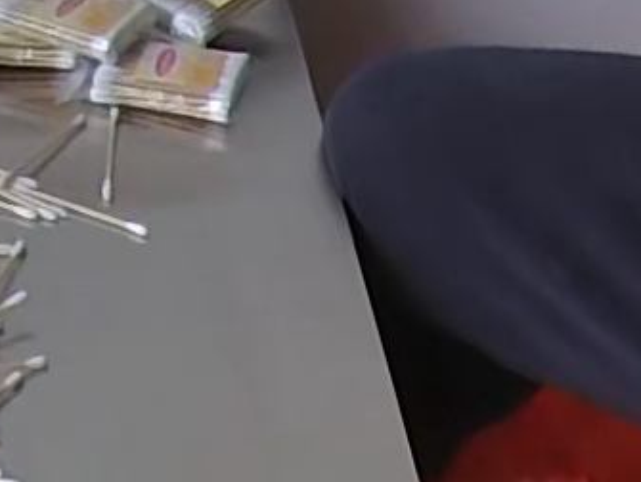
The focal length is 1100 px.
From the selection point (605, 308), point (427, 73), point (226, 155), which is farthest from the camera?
point (226, 155)

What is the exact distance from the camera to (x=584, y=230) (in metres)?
0.46

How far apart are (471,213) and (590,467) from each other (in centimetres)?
46.9

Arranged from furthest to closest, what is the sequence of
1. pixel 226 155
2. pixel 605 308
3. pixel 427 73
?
pixel 226 155
pixel 427 73
pixel 605 308

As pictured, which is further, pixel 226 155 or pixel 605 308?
pixel 226 155

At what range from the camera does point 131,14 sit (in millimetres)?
584

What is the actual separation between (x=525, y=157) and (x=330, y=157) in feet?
0.33

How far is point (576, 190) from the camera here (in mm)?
463

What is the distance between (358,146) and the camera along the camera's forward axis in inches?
19.99

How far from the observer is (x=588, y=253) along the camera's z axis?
0.46m

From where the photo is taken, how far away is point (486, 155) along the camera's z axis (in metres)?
0.48

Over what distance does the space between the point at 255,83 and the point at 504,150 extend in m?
0.16

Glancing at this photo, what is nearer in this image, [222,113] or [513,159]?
[513,159]

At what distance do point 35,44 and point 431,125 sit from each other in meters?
0.22

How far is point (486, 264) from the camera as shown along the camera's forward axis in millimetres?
486

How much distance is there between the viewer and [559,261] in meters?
0.47

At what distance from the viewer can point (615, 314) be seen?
45.7 centimetres

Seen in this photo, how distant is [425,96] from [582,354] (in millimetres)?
134

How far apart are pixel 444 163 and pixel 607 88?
7.7cm

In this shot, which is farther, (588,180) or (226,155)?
(226,155)

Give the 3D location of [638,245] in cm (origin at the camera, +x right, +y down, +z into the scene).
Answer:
(12.8, 0.2, 44.9)

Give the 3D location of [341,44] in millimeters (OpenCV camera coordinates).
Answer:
(15, -145, 818)

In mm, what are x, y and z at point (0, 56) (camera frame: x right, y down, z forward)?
(-170, -98, 577)
